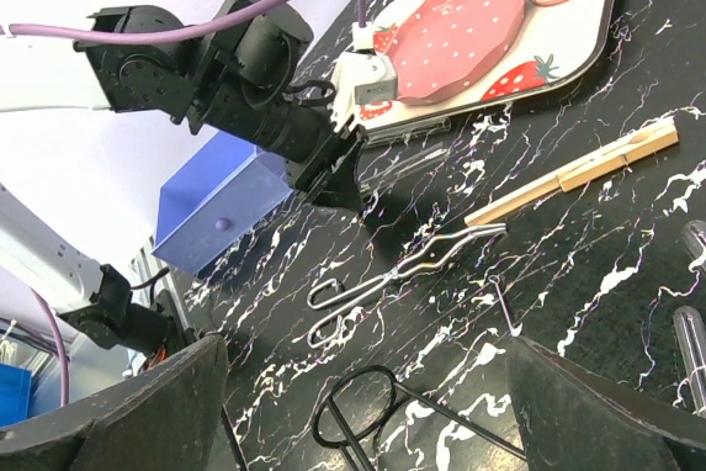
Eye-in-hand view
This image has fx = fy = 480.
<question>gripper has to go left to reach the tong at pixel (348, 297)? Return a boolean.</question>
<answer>True</answer>
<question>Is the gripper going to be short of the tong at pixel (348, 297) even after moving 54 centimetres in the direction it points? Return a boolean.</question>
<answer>False</answer>
